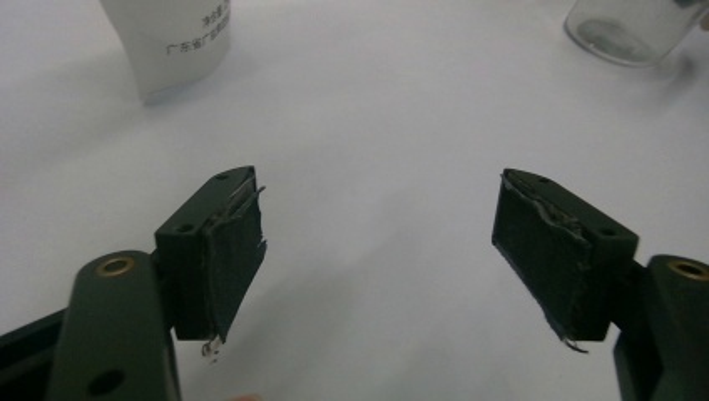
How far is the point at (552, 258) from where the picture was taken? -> About 8.1 cm
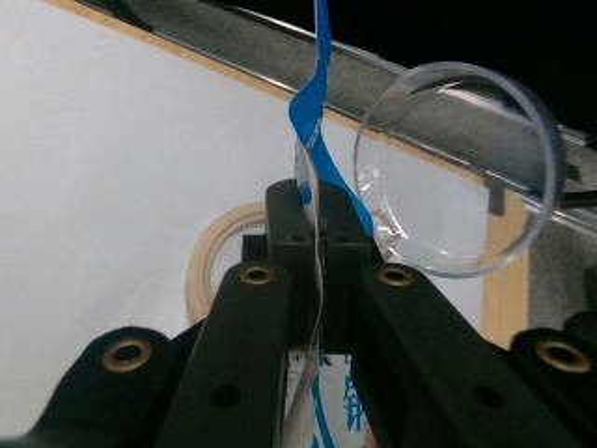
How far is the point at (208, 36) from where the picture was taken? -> About 134.1 cm
